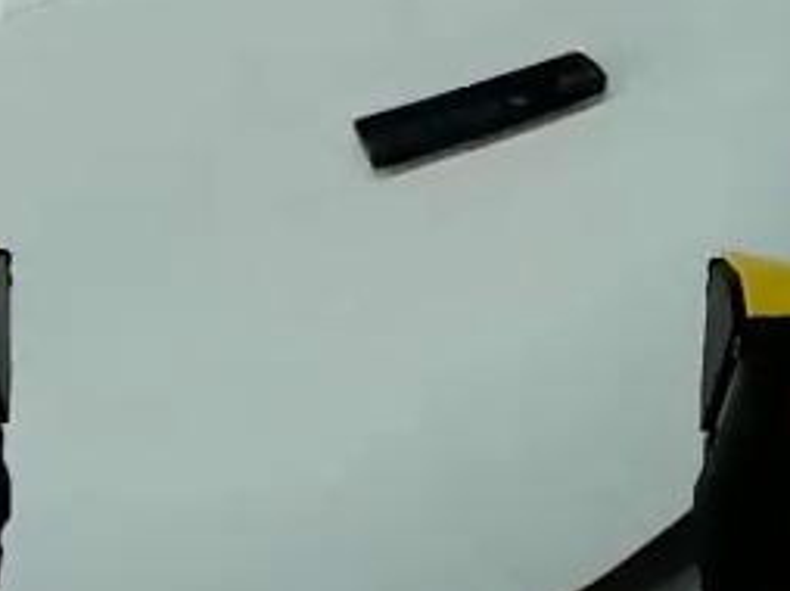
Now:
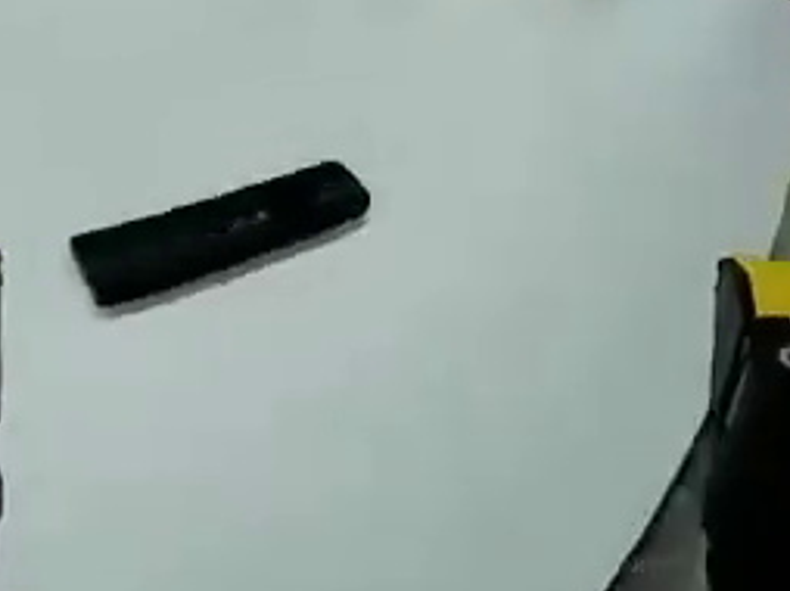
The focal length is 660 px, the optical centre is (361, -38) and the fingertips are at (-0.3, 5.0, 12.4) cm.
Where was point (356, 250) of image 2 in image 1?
[601, 118]
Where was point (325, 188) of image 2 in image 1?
[566, 73]
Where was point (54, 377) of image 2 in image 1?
[334, 225]
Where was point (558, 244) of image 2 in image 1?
[788, 106]
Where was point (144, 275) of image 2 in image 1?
[411, 145]
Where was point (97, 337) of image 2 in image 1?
[373, 194]
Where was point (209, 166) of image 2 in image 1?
[474, 69]
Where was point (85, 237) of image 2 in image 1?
[364, 120]
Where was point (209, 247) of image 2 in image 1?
[466, 123]
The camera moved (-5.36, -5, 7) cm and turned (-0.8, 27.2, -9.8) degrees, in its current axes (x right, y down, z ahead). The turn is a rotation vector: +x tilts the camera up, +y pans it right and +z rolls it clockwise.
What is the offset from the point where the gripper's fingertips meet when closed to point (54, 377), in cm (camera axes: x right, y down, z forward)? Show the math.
Same point in image 1: (334, 225)
Lens distortion: too large to triangulate
Depth ≈ 19.6 cm
Right of the camera ≈ -11.8 cm
Down from the camera ≈ 15.9 cm
Offset = (right, down, depth) - fingertips = (-11.8, 15.9, 19.6) - (-0.3, 5.0, 12.4) = (-11.5, 10.9, 7.2) cm
Would closing now pinch that exact spot? no
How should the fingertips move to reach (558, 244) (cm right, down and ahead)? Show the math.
Same point in image 1: (788, 106)
Lens distortion: too large to triangulate
Depth ≈ 33.5 cm
Right of the camera ≈ 11.1 cm
Down from the camera ≈ 15.8 cm
Offset = (right, down, depth) - fingertips = (11.1, 15.8, 33.5) - (-0.3, 5.0, 12.4) = (11.4, 10.8, 21.1) cm
Would closing now pinch that exact spot? no
